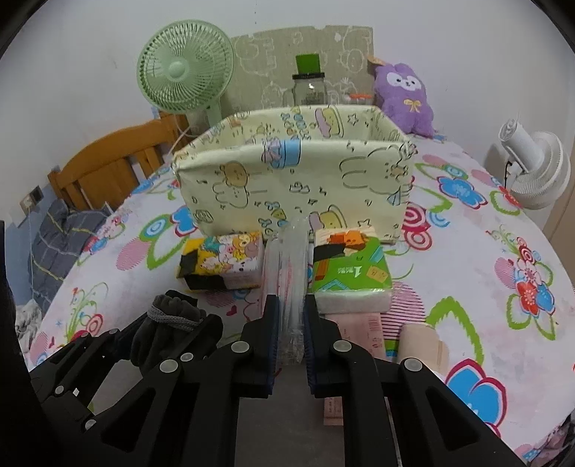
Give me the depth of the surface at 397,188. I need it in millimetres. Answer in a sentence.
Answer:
In this image, the depth of the surface at 397,188 is roughly 157 millimetres.
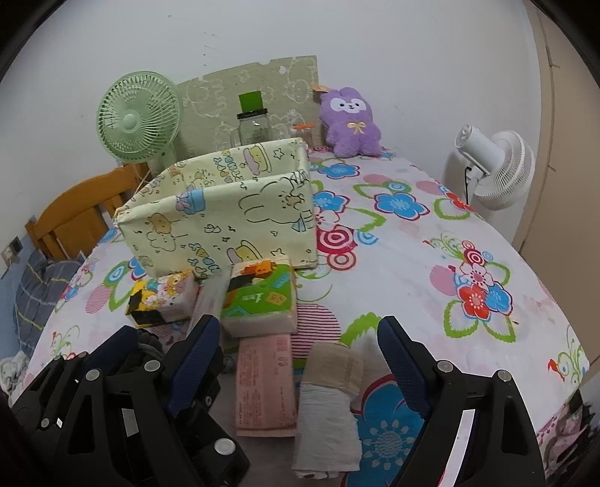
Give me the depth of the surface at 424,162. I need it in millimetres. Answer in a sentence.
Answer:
In this image, the depth of the surface at 424,162 is roughly 659 millimetres.
